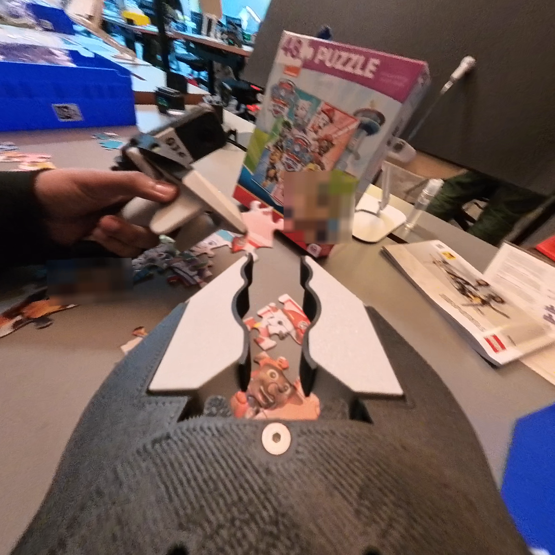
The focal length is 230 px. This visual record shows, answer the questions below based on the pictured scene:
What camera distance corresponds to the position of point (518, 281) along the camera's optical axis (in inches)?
14.51

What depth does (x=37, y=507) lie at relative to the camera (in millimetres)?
131

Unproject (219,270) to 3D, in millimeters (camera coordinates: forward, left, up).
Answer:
(282, 71, 9)

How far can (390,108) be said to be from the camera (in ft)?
0.753

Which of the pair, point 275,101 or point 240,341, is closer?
point 240,341

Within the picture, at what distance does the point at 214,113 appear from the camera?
25.1cm

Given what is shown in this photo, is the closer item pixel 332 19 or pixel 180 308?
pixel 180 308

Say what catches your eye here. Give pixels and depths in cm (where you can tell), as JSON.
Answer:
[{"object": "open paper booklet", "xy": [468, 303], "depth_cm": 30.0}, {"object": "purple top band", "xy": [370, 68]}, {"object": "worktop", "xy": [75, 354], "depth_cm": 19.0}]

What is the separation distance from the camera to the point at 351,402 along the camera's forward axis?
0.063 m

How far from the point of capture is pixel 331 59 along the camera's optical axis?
25.5cm

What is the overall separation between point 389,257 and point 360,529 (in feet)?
1.181

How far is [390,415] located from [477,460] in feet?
0.058

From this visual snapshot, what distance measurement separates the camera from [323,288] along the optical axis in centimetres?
10.2

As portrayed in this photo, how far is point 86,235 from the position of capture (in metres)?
0.219

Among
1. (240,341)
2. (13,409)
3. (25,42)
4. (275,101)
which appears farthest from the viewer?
(25,42)

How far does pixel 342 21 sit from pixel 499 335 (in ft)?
1.428

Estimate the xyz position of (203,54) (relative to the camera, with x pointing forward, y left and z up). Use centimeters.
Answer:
(231.9, 73.9, 221.9)

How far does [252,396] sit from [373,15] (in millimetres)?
443
